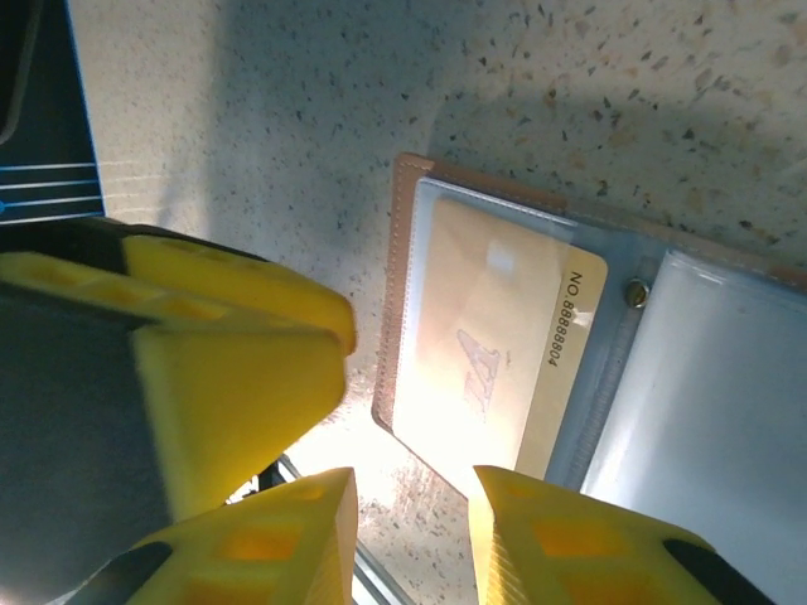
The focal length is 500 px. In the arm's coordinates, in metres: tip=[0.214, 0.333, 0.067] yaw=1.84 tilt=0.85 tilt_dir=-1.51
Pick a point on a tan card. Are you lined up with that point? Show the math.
Tan card: at (492, 342)
Spot straight below the gripper: (554, 407)
Offset right in the picture ≈ -0.020 m
Offset up in the picture ≈ 0.012 m
Picture right, in the arm's axes = (cos(yaw), sin(yaw)) = (cos(1.84), sin(1.84)) = (-0.266, 0.964)
Picture up, in the arm's axes = (-sin(yaw), cos(yaw)) = (-0.964, -0.266)
Move = offset right × picture right + offset up × picture up = -0.020 × (-0.266, 0.964) + 0.012 × (-0.964, -0.266) = (-0.006, -0.022) m
New position = tip + move = (0.214, 0.333) + (-0.006, -0.022) = (0.208, 0.311) m
Distance to move = √((-0.006)² + (-0.022)²) = 0.023 m
Lined up (within 0.02 m)? 0.023 ≥ 0.02, so no
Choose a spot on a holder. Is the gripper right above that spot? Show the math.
Holder: at (404, 290)
Spot straight below the gripper: (554, 407)
Offset right in the picture ≈ -0.058 m
Offset up in the picture ≈ 0.018 m
Picture right, in the arm's axes = (cos(yaw), sin(yaw)) = (cos(1.84), sin(1.84)) = (-0.266, 0.964)
Picture up, in the arm's axes = (-sin(yaw), cos(yaw)) = (-0.964, -0.266)
Move = offset right × picture right + offset up × picture up = -0.058 × (-0.266, 0.964) + 0.018 × (-0.964, -0.266) = (-0.002, -0.061) m
New position = tip + move = (0.214, 0.333) + (-0.002, -0.061) = (0.212, 0.272) m
Distance to move = √((-0.002)² + (-0.061)²) = 0.061 m
Lined up (within 0.02 m)? 0.061 ≥ 0.02, so no
